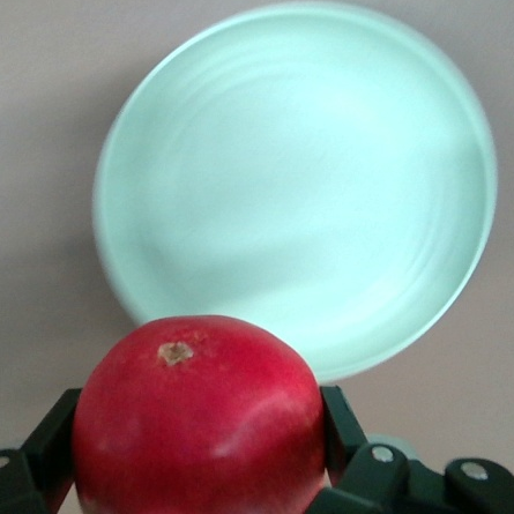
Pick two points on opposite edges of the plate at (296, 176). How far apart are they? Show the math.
Physical span ≈ 21.9 cm
Edge pixels: (115, 122), (486, 240)
Span in the image = √((486 - 115)² + (240 - 122)²) = 389 px
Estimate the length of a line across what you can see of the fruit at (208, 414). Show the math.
Physical span ≈ 6.7 cm
Edge pixels: (75, 414), (322, 414)
Span in the image = 322 - 75 = 247 px
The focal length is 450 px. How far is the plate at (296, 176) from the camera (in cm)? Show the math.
Distance = focal length · physical span / span in the image = 450 · 21.9 / 389 = 25.3 cm
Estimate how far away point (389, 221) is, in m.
0.273
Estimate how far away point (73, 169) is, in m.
0.272
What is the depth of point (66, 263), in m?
0.294
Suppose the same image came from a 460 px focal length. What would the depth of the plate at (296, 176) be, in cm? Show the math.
Distance = focal length · physical span / span in the image = 460 · 21.9 / 389 = 25.9 cm
